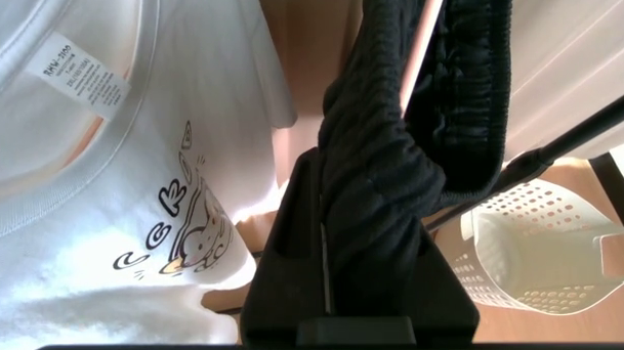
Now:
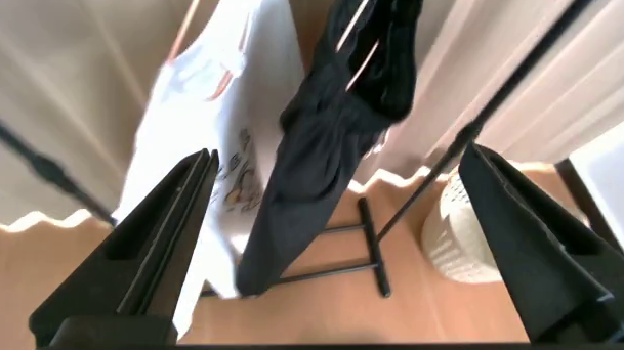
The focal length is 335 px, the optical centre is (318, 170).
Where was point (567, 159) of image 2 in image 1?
[604, 154]
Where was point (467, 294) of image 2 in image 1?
[486, 316]
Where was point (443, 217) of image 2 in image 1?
[465, 237]
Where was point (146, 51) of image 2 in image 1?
hidden
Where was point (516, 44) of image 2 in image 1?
[586, 21]
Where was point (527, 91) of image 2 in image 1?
[580, 82]
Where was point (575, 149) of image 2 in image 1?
[616, 144]
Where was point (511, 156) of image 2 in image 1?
hidden
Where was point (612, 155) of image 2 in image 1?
out of view
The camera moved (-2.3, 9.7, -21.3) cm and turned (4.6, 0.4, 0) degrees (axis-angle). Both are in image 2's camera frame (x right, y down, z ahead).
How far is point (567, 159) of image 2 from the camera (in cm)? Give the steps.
In image 1: (604, 154)
Lens distortion: small
Corrected for the turn = (604, 154) rotated by (-4.6, -0.4, 0) degrees = (600, 181)
Shift in x = 600 - 567 = 33 px
Pixels from centre = 600 - 318 = 282 px
Depth = (focal length × move right - pixels from centre × move ahead) / shift = (335 × (-2.3) - 282 × (-21.3)) / 33 = (-770.5 - (-6006.6)) / 33 = 5236.1 / 33 = 158.7 cm
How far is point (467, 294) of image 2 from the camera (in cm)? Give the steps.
In image 1: (486, 316)
Lens distortion: small
Corrected for the turn = (486, 316) rotated by (-4.6, -0.4, 0) degrees = (490, 349)
Shift in y = 349 - 294 = 55 px
Pixels from centre = 349 - 170 = 179 px
Depth = (focal length × move down - pixels from centre × move ahead) / shift = (335 × 9.7 - 179 × (-21.3)) / 55 = (3249.5 - (-3812.7)) / 55 = 7062.2 / 55 = 128.4 cm
